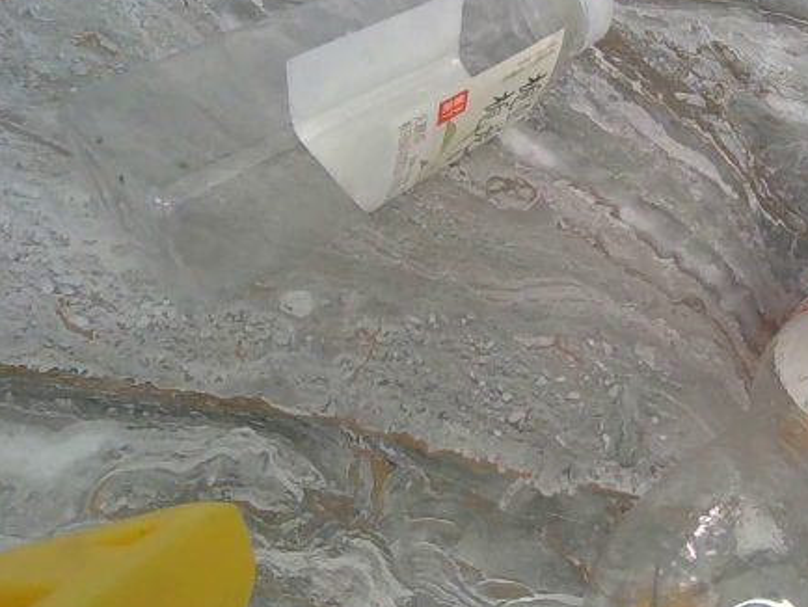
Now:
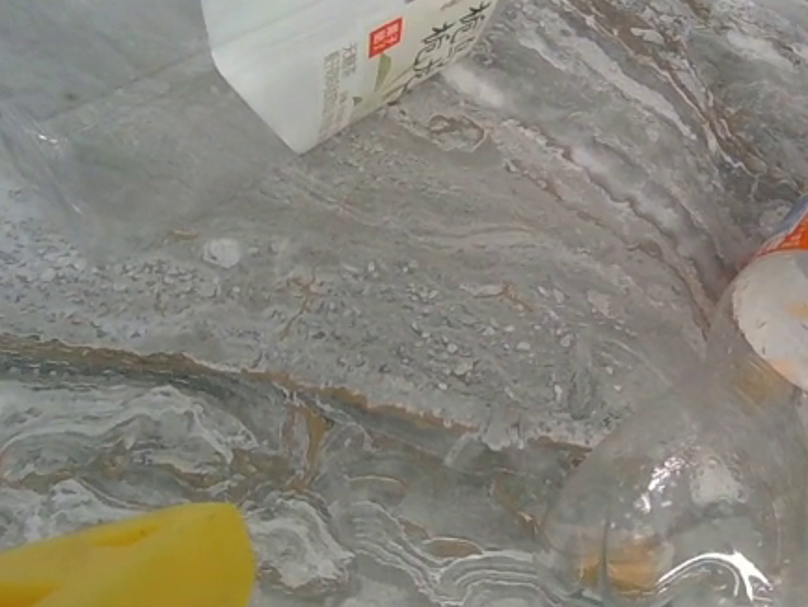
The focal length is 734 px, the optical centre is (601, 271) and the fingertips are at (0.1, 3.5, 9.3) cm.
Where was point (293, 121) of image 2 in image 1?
[366, 184]
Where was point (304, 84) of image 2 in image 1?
[378, 151]
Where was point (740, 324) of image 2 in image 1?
[782, 378]
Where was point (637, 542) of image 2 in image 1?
[682, 590]
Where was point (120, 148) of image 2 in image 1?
[208, 206]
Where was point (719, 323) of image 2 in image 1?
[762, 376]
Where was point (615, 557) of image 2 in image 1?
[662, 604]
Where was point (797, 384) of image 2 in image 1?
out of view
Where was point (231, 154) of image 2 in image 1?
[307, 213]
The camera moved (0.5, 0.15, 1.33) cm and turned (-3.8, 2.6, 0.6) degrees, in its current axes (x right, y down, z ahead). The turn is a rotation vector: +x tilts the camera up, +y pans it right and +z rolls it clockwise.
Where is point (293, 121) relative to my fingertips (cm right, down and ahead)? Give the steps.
In image 1: (366, 184)
Lens distortion: small
Corrected for the turn = (366, 184) rotated by (3.8, -2.6, -0.6) degrees = (325, 135)
Disparity in x = 325 − 293 = 32 px
Pixels from centre = 325 − 601 = -276 px
Depth = (focal length × move right − pixels from centre × move ahead) / disparity = (734 × 0.5 − (-276) × 1.33) / 32 = (367 − (-367.08)) / 32 = 734.08 / 32 = 22.9 cm
Right of the camera = (x − centre x) × depth / focal length = (293 − 601) × 22.9 / 734 = -9.6 cm
Down from the camera = (y − centre y) × depth / focal length = (121 − 271) × 22.9 / 734 = -4.7 cm
From the fingertips = (right, down, depth) − fingertips = (-9.6, -4.7, 22.9) − (0.1, 3.5, 9.3) = (-9.7, -8.2, 13.6) cm
If I closed now, would that point be between the fingertips? no
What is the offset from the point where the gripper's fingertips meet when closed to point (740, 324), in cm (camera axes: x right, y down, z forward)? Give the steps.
In image 1: (782, 378)
Lens distortion: small
Corrected for the turn = (782, 378) rotated by (3.8, -2.6, -0.6) degrees = (747, 326)
Disparity in x = 747 − 740 = 7 px, too small to triangulate
Depth by eye ≈ 23.1 cm
Right of the camera = (x − centre x) × depth / focal length = (740 − 601) × 23.1 / 734 = 4.4 cm
Down from the camera = (y − centre y) × depth / focal length = (324 − 271) × 23.1 / 734 = 1.7 cm
From the fingertips = (right, down, depth) − fingertips = (4.4, 1.7, 23.1) − (0.1, 3.5, 9.3) = (4.3, -1.8, 13.8) cm
If I closed now, would that point be between the fingertips? no
